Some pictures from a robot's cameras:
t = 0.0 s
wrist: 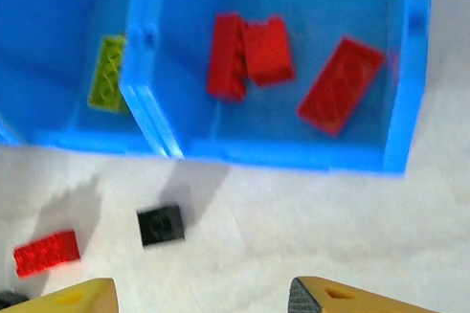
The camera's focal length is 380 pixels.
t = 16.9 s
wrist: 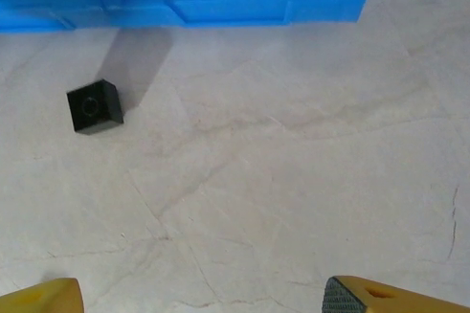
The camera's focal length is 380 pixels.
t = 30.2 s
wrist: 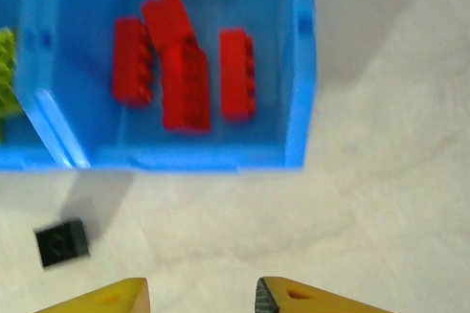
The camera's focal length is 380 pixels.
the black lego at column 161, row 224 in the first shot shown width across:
4 centimetres
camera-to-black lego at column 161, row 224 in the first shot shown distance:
31 centimetres
